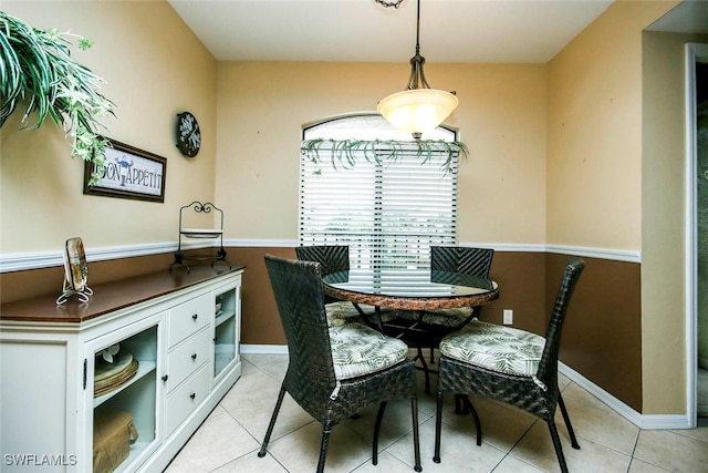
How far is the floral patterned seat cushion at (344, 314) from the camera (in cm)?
195.7
